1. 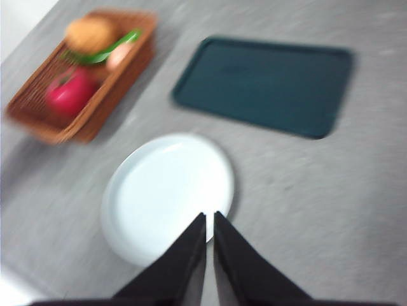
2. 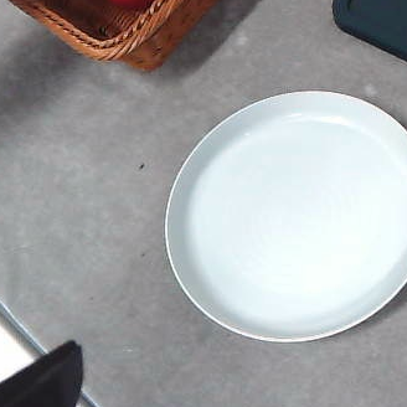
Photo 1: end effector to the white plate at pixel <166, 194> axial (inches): 9.9
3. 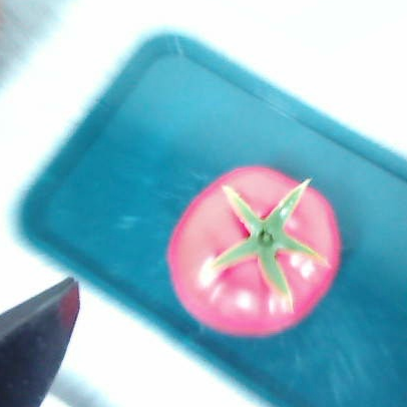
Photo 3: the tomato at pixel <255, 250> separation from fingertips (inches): 2.7
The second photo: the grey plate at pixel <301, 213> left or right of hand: right
